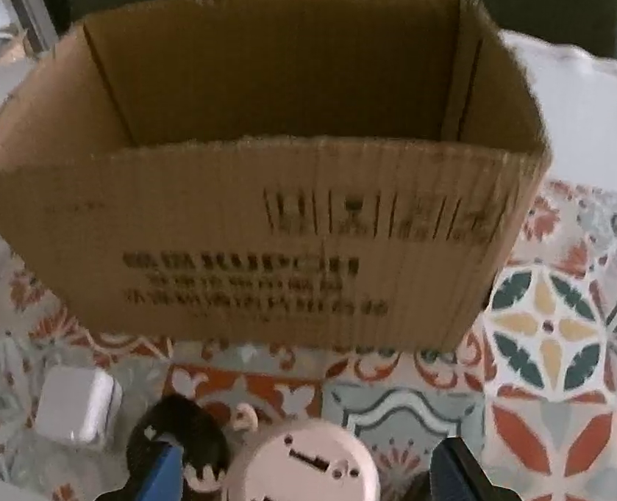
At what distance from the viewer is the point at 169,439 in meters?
0.20

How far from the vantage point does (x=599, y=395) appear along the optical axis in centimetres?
22.4

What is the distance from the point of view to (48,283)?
21.6 cm

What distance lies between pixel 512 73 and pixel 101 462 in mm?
284

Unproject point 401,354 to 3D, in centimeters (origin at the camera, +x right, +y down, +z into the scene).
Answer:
(5.4, 5.9, 25.1)

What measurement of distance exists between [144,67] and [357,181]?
0.645 feet

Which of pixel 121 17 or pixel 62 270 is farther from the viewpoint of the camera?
pixel 121 17

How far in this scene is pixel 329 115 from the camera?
11.45 inches

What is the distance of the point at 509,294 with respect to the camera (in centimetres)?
27.1

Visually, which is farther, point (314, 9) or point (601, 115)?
point (601, 115)

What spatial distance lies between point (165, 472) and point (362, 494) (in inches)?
4.57

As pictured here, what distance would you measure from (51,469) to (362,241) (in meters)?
0.22

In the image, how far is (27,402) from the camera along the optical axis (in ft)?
0.80

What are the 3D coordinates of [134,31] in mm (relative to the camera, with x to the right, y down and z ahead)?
(-104, -140, 243)

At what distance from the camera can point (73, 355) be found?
26.4 cm

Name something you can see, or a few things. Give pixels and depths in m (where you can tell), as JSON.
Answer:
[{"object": "cardboard box", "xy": [269, 236], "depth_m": 0.171}, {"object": "black clip", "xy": [181, 449]}]

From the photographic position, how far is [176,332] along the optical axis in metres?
0.25

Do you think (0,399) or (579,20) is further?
(579,20)
